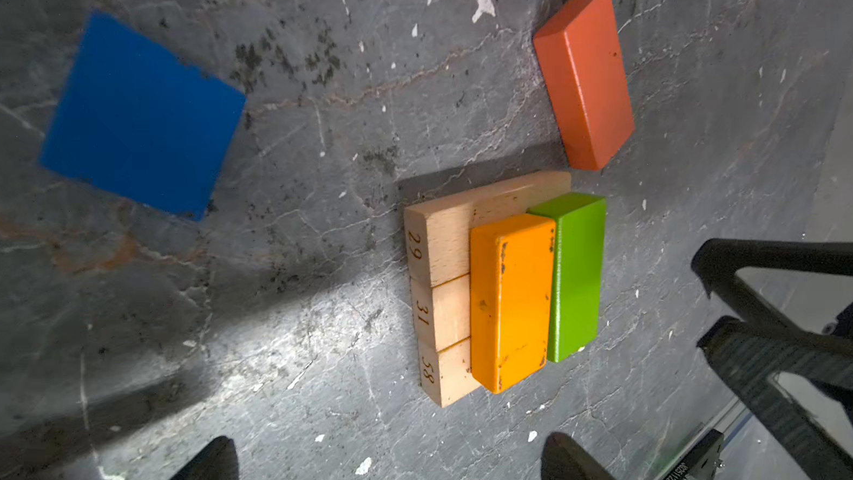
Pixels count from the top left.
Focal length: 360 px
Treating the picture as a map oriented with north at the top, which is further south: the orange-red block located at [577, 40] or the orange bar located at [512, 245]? The orange bar
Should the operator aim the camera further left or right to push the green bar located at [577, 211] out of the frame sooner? Left
